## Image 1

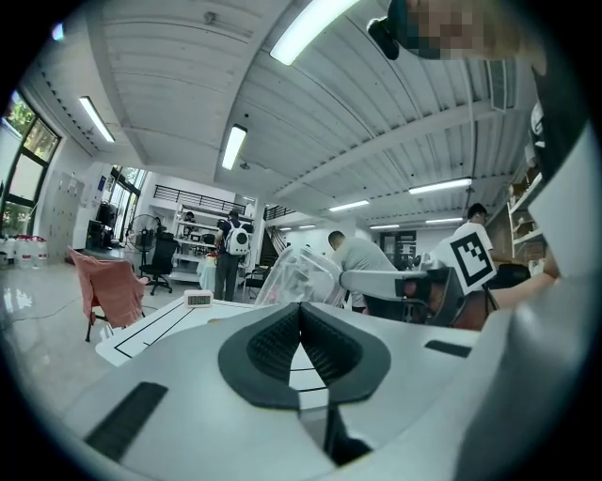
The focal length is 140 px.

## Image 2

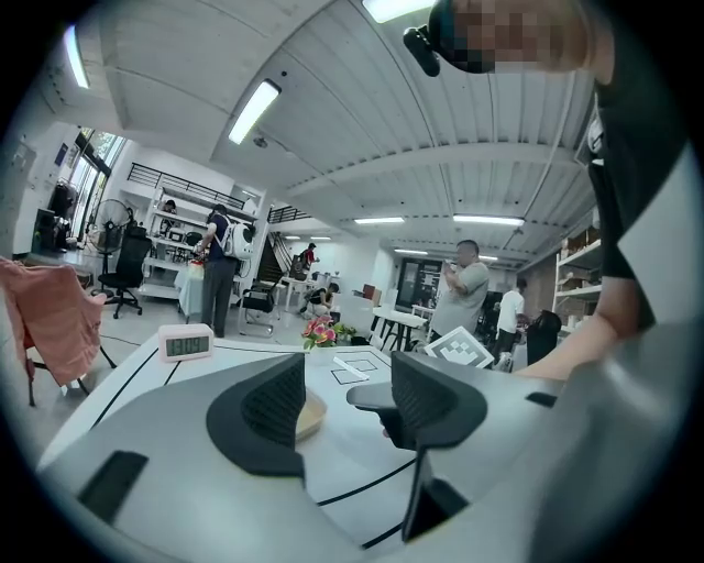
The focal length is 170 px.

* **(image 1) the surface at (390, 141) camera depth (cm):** 161
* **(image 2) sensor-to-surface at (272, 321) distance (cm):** 263
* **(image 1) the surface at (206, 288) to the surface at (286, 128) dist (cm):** 292
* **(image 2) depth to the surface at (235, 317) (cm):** 234
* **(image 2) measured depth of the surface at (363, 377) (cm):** 45
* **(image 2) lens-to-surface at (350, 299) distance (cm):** 170
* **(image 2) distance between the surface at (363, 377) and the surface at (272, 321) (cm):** 262
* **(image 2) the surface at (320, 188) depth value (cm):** 337
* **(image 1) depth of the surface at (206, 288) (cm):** 211
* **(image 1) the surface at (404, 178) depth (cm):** 252
